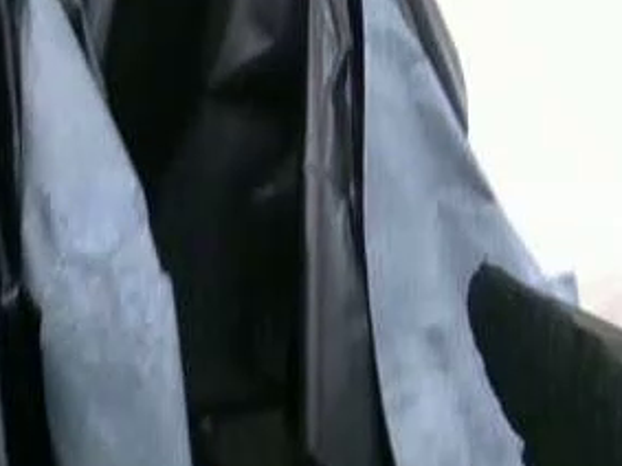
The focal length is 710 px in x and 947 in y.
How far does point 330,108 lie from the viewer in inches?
8.07

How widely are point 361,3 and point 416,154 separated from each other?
34mm

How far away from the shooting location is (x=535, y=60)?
1.405 ft

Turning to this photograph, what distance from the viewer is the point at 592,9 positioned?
1.420 ft

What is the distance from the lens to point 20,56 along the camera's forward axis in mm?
151

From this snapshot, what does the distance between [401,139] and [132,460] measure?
103 mm

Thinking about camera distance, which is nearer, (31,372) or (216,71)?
(31,372)

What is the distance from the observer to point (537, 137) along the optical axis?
463mm

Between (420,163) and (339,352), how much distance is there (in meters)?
0.044

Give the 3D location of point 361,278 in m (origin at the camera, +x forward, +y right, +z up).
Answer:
(0.204, 0.013, -0.010)

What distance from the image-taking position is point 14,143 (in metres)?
0.146

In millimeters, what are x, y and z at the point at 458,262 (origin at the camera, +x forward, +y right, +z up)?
(206, 39, -6)

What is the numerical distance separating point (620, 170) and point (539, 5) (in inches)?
6.03

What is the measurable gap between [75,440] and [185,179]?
0.101m

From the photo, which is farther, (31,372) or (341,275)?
(341,275)

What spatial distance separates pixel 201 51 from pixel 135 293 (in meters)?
0.094

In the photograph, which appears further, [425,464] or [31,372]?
[425,464]

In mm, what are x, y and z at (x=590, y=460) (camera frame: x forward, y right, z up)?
(109, 38, -24)

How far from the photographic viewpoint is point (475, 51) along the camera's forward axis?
1.316 feet

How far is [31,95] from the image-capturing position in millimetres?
149

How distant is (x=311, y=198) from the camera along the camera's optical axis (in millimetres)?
203
